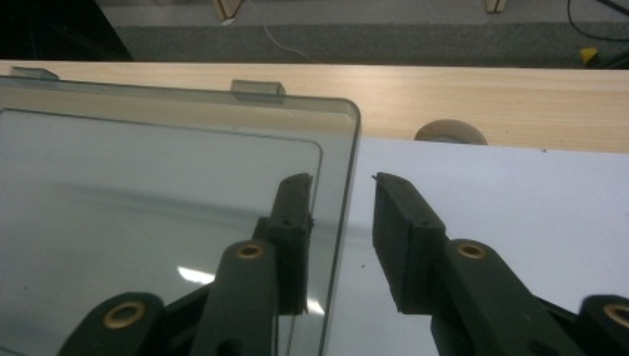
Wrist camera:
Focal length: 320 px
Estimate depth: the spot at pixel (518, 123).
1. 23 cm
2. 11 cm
1. 23 cm
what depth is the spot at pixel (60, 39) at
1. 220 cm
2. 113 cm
2. 113 cm
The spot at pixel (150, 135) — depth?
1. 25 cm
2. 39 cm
1. 25 cm
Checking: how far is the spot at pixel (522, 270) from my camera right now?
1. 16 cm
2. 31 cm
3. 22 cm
1. 16 cm
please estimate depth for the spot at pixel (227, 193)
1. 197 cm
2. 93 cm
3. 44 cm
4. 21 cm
4. 21 cm
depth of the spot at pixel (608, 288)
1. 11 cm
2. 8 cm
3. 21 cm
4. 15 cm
4. 15 cm
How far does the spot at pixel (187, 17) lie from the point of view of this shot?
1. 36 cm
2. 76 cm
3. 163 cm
3. 163 cm
